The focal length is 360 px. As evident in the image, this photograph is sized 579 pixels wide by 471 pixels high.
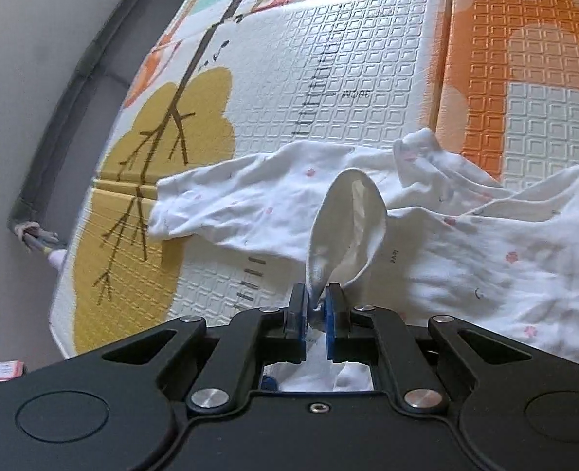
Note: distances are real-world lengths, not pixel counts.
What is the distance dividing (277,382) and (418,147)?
0.654 ft

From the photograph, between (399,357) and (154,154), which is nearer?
(399,357)

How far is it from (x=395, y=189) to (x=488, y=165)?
0.242 ft

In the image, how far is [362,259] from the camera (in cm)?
14.6

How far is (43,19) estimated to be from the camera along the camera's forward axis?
1019mm

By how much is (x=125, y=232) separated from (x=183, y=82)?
23.3 centimetres

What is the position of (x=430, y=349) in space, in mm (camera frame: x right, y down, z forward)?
(33, 28, 80)

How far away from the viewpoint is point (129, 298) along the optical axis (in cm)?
39.8

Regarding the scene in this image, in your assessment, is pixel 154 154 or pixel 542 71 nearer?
pixel 542 71

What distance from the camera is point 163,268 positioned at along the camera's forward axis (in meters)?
0.375

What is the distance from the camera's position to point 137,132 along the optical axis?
0.533m

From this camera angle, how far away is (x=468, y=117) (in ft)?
0.819

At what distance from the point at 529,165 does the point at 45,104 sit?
60.05 inches

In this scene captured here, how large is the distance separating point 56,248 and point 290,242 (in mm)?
912

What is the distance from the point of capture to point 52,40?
1080 mm

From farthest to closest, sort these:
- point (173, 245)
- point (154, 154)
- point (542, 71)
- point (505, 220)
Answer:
point (154, 154)
point (173, 245)
point (542, 71)
point (505, 220)

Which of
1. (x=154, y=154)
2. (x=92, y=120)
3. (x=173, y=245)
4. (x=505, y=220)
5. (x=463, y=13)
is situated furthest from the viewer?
(x=92, y=120)

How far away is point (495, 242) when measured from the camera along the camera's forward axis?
0.623 feet

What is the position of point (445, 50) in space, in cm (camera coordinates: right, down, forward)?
(13.8, -16.5, 27.5)

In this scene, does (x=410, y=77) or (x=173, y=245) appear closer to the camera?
(x=410, y=77)

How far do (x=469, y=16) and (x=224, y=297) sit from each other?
351 millimetres

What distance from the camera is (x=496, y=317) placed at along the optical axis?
0.181 m

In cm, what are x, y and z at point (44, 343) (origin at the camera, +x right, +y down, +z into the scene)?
(-101.9, 46.0, 121.6)
